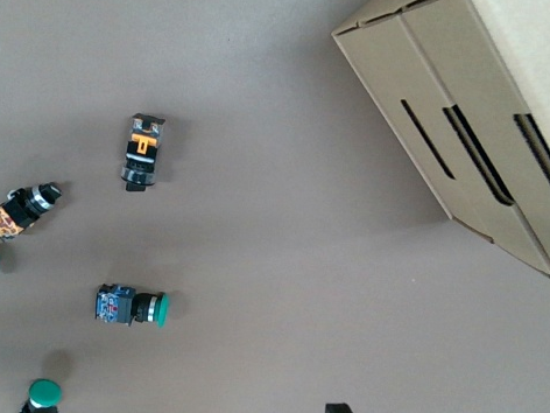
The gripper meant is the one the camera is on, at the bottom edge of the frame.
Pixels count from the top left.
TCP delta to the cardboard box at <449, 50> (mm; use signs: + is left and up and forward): [-140, 160, 108]
